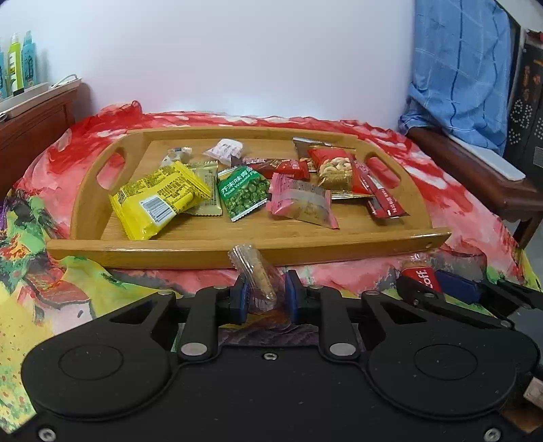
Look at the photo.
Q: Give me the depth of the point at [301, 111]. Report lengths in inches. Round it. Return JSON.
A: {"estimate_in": 26}
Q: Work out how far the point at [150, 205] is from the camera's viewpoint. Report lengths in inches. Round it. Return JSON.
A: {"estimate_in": 8}
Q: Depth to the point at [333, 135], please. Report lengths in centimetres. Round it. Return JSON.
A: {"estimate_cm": 39}
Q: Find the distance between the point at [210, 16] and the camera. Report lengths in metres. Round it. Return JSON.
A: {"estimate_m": 0.47}
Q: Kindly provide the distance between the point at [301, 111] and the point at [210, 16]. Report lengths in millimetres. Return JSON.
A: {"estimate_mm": 357}
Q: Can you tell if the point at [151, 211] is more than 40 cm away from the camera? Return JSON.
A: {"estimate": false}
